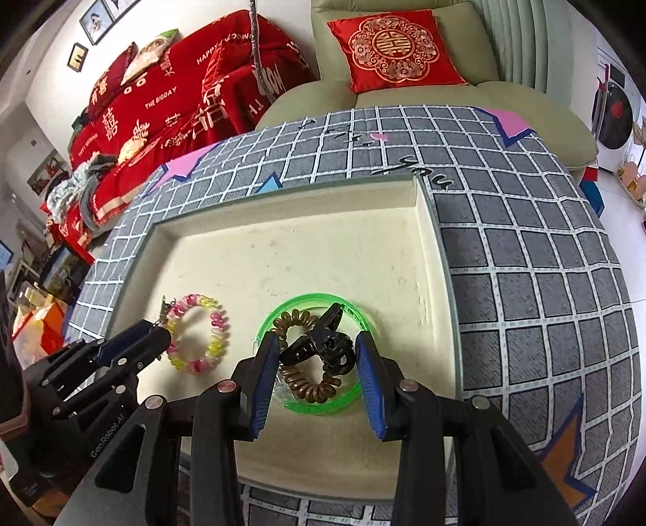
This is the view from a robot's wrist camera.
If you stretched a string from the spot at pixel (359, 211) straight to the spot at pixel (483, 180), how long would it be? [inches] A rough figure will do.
5
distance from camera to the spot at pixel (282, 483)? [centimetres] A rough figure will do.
9
